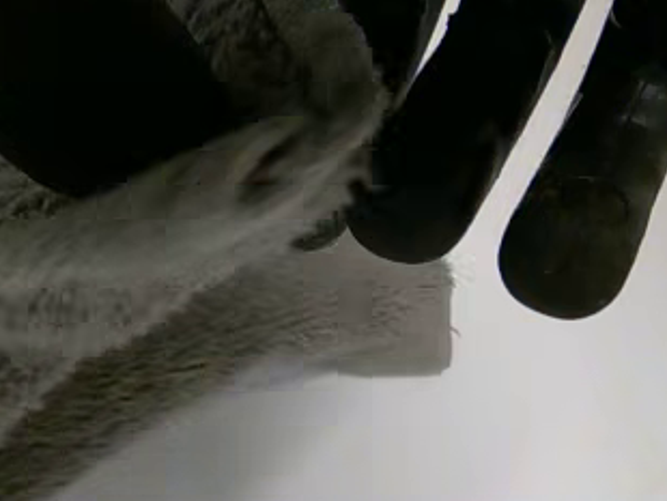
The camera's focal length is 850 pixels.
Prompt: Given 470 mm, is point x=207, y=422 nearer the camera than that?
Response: yep

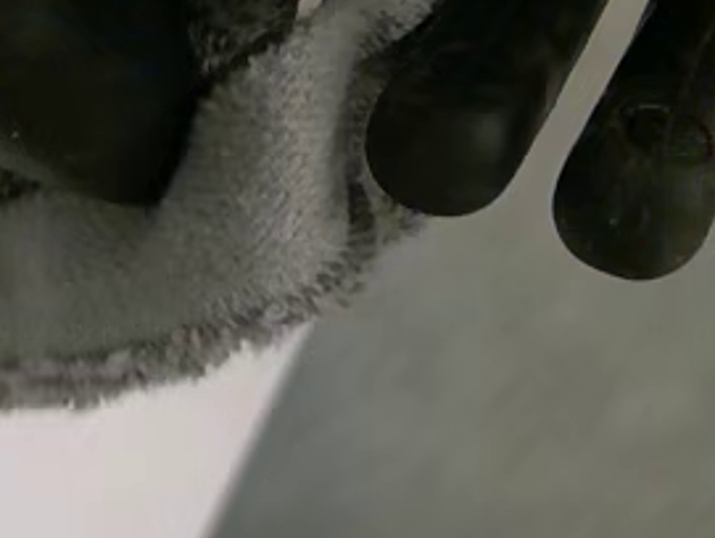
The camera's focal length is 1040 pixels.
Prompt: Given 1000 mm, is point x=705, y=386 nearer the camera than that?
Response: yep

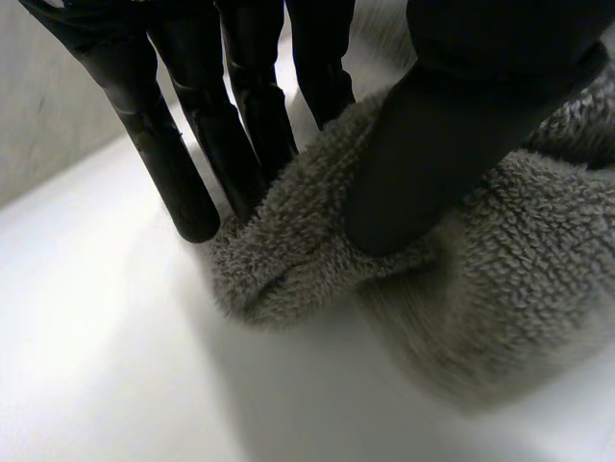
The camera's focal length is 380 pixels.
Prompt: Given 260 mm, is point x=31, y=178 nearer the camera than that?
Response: nope

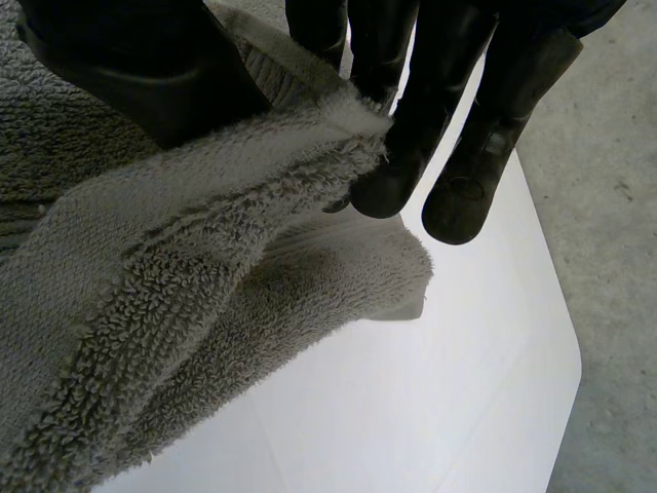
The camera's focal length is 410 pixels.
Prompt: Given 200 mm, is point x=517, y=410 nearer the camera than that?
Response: nope

